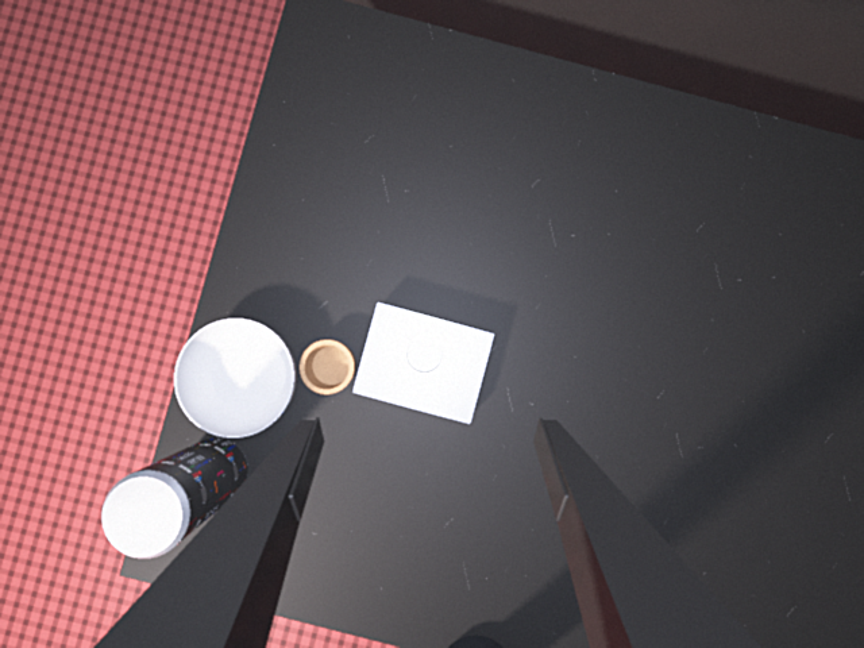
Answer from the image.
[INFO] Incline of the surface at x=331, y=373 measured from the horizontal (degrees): 0
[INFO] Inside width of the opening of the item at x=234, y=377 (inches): 5
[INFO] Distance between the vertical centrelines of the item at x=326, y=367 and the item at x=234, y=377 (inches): 4
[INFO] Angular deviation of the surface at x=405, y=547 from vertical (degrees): 90
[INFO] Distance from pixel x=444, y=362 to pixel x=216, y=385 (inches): 10
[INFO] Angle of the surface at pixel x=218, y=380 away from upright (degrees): 88
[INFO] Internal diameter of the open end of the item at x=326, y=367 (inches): 2
